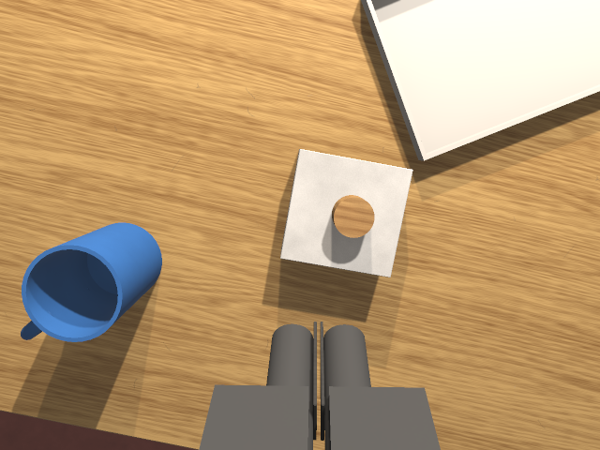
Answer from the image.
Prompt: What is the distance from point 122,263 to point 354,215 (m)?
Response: 0.17

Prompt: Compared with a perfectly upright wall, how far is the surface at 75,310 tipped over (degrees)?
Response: 0

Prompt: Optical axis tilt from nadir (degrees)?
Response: 8

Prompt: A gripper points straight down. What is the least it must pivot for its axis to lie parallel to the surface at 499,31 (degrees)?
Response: 90

